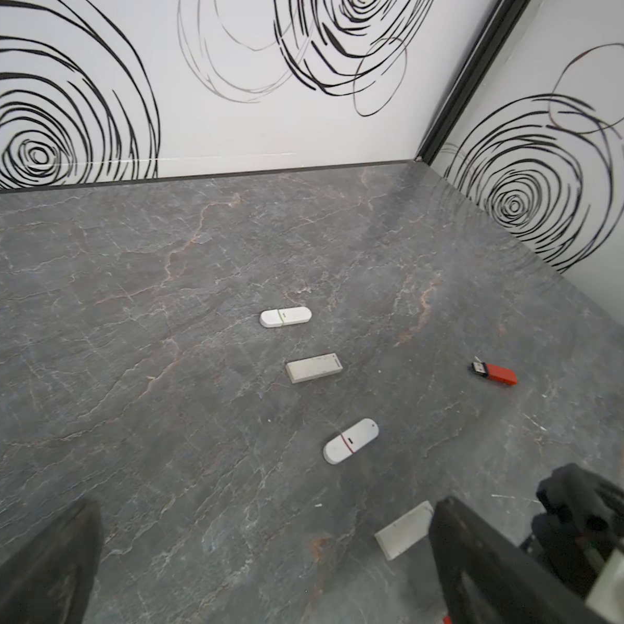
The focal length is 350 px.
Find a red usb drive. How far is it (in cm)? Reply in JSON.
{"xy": [497, 373], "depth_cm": 40.1}
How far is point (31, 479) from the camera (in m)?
0.234
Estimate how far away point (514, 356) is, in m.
0.438
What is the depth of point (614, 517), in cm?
16.4
